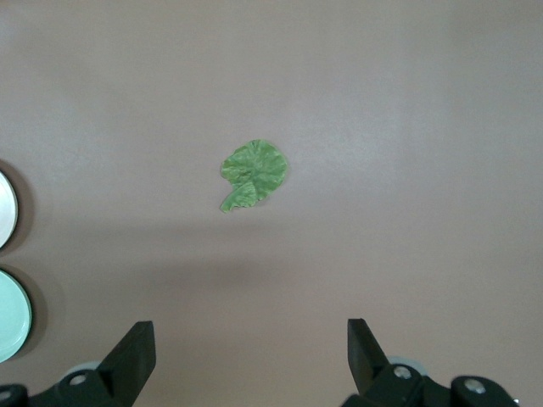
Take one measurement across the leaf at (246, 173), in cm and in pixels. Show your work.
Real size ≈ 9.9 cm
Edge pixels: (233, 153), (263, 199)
Size in pixels = √((263 − 233)² + (199 − 153)²) = 55 px
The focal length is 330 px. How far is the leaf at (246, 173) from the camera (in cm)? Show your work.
Depth = focal length × real size ÷ size in pixels = 330 × 9.9 ÷ 55 = 59.4 cm
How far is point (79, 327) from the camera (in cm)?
64.0
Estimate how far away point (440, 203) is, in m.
0.594
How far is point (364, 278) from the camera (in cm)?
61.0
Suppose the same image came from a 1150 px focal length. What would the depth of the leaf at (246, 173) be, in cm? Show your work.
Depth = focal length × real size ÷ size in pixels = 1150 × 9.9 ÷ 55 = 207.0 cm
